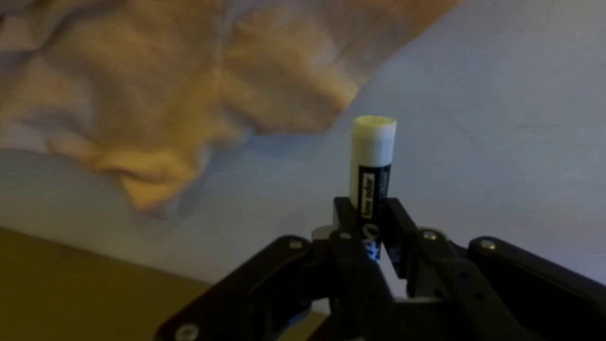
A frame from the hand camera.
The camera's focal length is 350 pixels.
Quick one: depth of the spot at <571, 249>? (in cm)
23.7 cm
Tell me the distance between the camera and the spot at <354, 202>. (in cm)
15.8 cm
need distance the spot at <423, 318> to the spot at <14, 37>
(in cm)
25.4 cm
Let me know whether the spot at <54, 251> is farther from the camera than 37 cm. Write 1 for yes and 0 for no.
0
